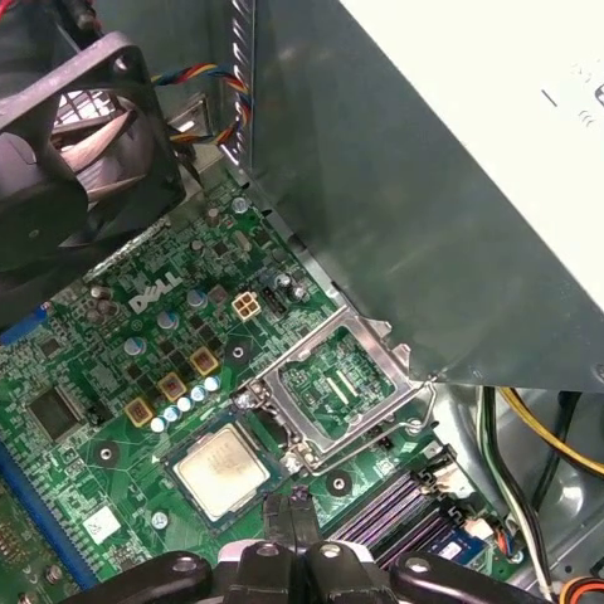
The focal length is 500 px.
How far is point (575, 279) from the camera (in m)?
0.095
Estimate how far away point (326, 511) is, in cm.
22.4
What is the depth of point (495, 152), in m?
0.098
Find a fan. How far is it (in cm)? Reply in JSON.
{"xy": [20, 164], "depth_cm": 12.3}
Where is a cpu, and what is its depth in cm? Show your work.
Pixel: (223, 469)
Endpoints: (192, 495), (251, 450)
Span in pixels = √((251 - 192)² + (495 - 450)²) = 74 px
Real span ≈ 3.3 cm
Distance = focal length · real span / span in pixels = 500 · 3.3 / 74 = 22.3 cm
